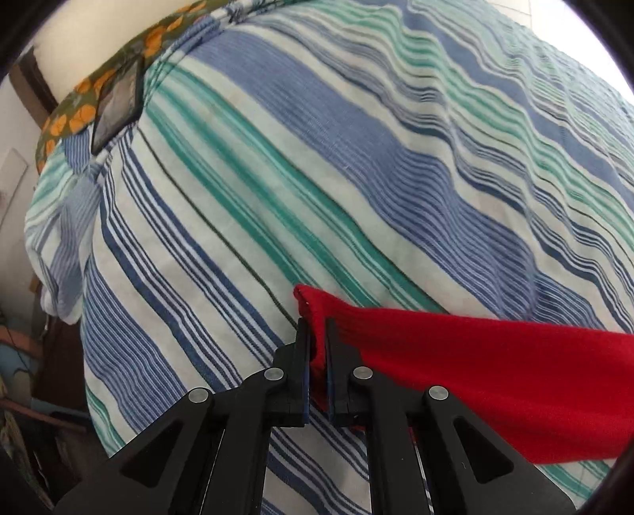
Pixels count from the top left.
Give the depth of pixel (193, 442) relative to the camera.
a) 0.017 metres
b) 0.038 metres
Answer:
b
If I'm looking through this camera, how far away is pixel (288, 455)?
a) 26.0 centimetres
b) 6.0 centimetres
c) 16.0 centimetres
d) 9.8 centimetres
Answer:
d
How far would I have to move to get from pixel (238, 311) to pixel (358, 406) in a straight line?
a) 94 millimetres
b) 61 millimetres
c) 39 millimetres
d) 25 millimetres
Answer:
a
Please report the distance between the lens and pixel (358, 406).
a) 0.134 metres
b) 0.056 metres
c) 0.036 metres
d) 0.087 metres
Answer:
b
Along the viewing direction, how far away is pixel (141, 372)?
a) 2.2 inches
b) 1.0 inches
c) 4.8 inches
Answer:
c
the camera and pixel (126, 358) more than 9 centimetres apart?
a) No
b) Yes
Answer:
b
